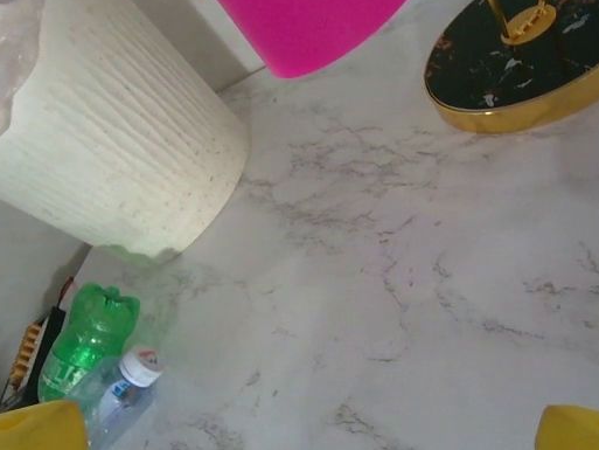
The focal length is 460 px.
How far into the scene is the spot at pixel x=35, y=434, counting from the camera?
78 mm.
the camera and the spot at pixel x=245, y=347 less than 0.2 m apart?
No.
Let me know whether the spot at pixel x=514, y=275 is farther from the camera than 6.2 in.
Yes.
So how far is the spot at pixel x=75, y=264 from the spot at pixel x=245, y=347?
508 mm.
